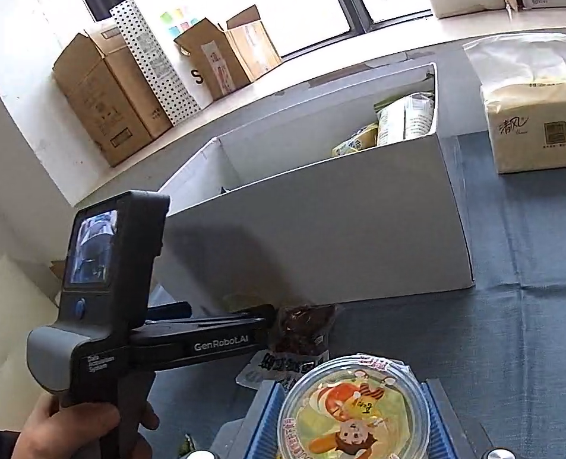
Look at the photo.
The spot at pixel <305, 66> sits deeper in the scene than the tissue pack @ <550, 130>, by 15.4 inches.
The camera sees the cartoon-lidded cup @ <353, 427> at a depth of 3.6 inches.
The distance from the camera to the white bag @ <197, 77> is 35.2 inches.
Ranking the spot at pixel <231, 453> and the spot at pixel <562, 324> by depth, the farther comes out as the spot at pixel <562, 324>.
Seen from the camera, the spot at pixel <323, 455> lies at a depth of 3.5 inches.
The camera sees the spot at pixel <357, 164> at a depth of 8.1 inches.
